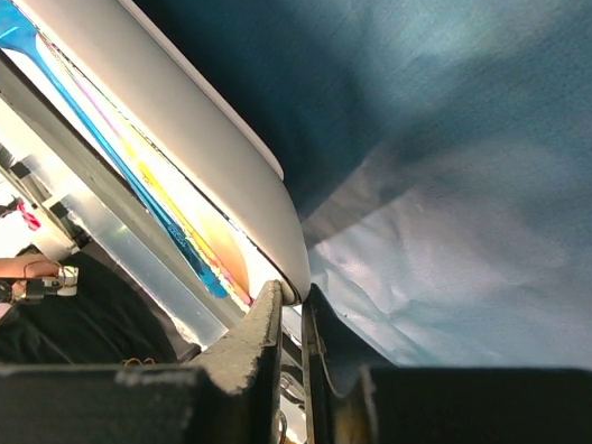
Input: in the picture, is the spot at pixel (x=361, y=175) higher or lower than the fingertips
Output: higher
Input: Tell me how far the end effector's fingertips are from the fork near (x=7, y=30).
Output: 17 centimetres
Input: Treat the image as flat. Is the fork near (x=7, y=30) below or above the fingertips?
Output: above
